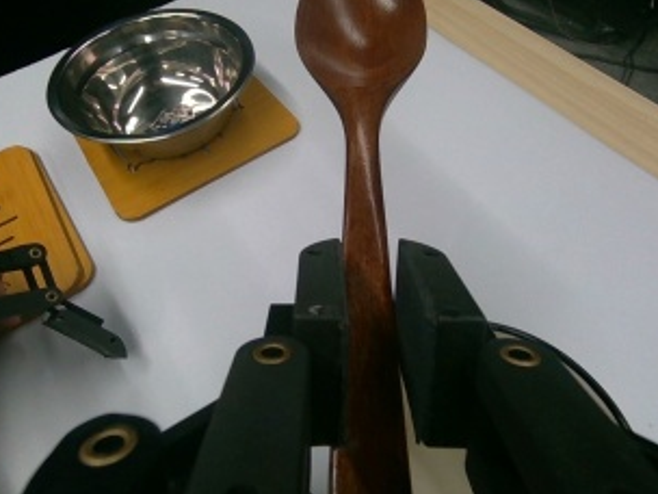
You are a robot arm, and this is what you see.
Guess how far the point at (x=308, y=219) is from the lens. 29.8 cm
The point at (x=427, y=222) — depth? 29.2 cm
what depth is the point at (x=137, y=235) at 29.9 cm
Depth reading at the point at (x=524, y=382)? 6.3 cm
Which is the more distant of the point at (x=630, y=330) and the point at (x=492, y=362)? The point at (x=630, y=330)
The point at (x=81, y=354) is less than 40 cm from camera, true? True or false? True
